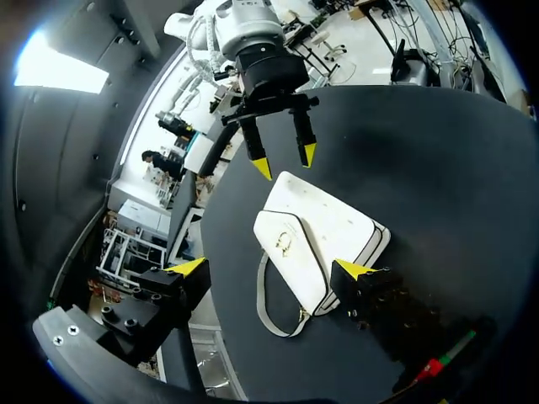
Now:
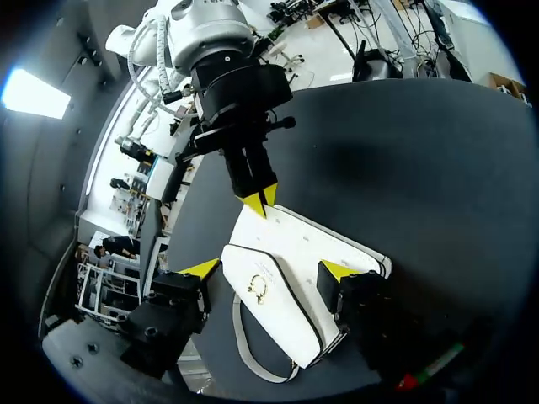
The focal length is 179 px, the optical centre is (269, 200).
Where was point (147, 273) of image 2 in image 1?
[176, 241]
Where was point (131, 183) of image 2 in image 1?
[167, 156]
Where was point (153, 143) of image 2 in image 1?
[193, 119]
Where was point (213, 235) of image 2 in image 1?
[250, 204]
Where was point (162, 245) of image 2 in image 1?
[194, 215]
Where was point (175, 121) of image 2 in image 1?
[215, 100]
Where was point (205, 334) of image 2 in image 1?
[226, 293]
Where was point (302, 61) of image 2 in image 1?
[345, 51]
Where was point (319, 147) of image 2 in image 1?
[348, 138]
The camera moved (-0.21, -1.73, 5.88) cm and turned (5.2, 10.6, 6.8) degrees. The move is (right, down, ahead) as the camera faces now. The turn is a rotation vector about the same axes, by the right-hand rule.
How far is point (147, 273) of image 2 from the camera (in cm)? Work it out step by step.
Same point in image 1: (176, 241)
Lens distortion: too large to triangulate
Depth ≈ 117.6 cm
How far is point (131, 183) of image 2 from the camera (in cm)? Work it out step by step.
Same point in image 1: (167, 156)
Lens distortion: too large to triangulate
Depth ≈ 429.4 cm
